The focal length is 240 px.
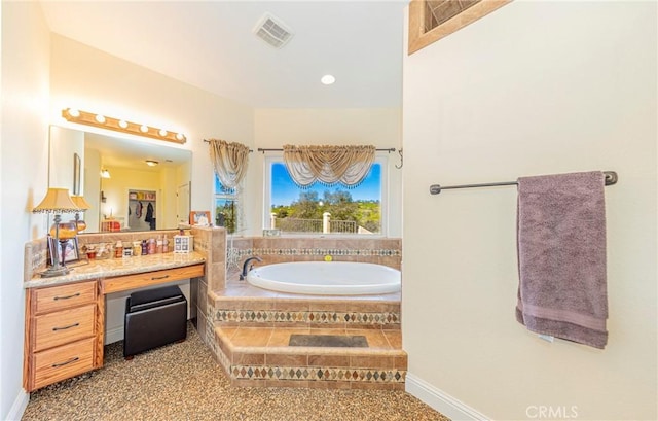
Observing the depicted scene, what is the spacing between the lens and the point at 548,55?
118cm

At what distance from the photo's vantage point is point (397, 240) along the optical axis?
3.25 m

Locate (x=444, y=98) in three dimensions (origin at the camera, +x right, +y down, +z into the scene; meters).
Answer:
(0.73, -0.71, 1.53)

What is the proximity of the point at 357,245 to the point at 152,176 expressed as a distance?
99.0 inches

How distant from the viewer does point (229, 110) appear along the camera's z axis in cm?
314

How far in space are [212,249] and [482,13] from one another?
2.55 metres

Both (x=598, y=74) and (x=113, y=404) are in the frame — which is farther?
(x=113, y=404)

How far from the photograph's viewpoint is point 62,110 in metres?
2.06

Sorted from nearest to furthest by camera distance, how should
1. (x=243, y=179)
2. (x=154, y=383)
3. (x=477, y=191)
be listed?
(x=477, y=191) < (x=154, y=383) < (x=243, y=179)

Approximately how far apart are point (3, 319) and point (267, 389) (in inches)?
58.8

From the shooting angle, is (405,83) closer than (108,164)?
Yes

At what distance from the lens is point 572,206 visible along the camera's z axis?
3.42ft

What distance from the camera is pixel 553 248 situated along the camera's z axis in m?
1.08

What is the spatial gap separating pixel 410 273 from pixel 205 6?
2551 mm

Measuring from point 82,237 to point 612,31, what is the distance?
3.74 meters

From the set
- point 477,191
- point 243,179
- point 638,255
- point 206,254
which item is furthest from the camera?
point 243,179

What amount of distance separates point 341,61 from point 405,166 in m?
1.53

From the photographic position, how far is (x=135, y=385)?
169 cm

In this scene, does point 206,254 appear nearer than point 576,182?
No

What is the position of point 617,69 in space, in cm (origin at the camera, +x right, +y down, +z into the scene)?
(122, -60, 102)

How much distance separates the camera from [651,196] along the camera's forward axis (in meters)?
0.96

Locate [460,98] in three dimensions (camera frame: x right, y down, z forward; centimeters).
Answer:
(80, -68, 147)

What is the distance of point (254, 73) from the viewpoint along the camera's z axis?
2688 mm
